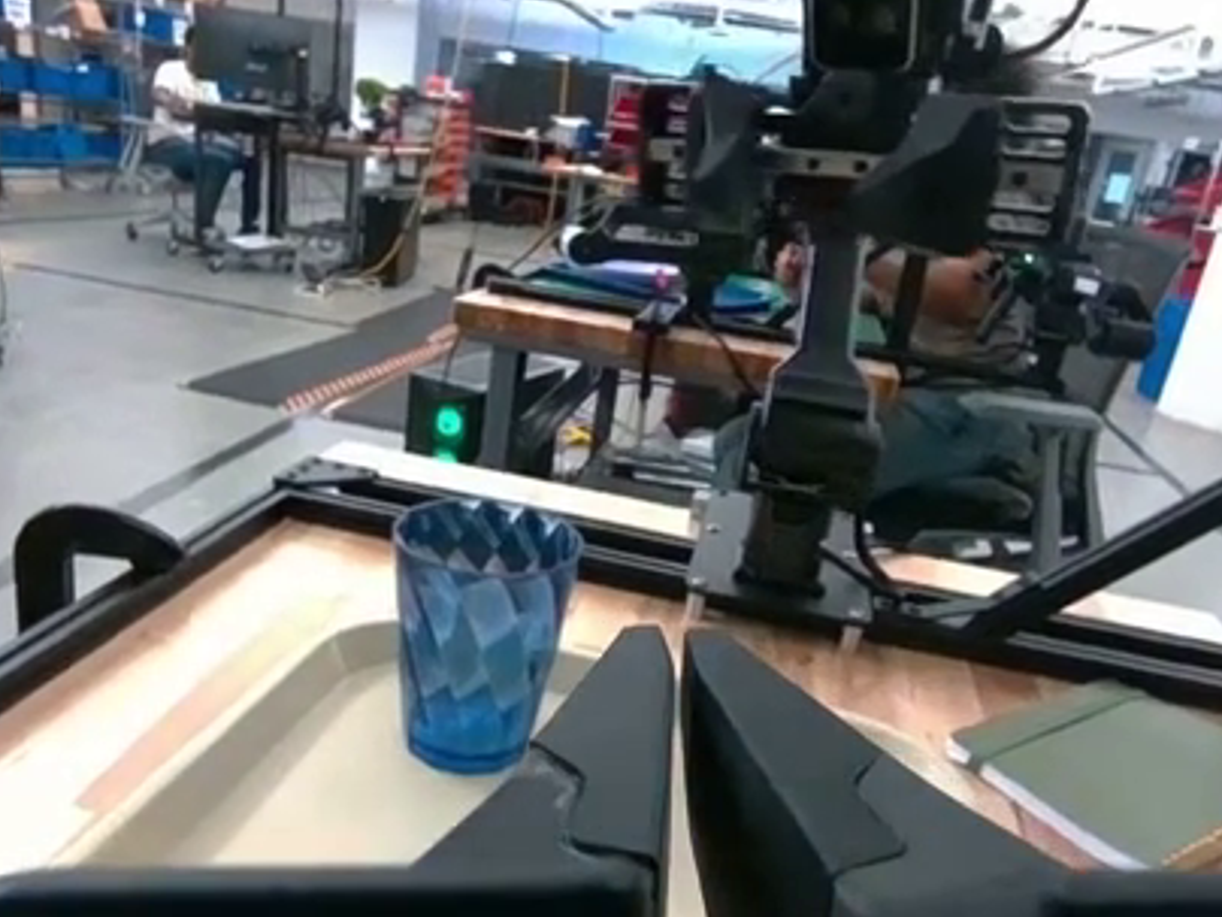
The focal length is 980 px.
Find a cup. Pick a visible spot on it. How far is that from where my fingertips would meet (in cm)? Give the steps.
Where the fingertips would meet: at (699, 678), depth ≈ 11.0 cm
Cup: at (464, 697), depth ≈ 43.8 cm
Ahead = object depth − fingertip depth = 43.8 − 11.0 = 32.8 cm
Right of the fingertips ≈ -7.5 cm
Down from the fingertips ≈ 6.6 cm
Straight-line distance = √(ahead² + right² + down²) = √(32.8² + (-7.5)² + 6.6²) = 34.3 cm
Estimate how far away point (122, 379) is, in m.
3.561
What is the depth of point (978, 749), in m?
0.546
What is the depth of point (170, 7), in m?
5.368
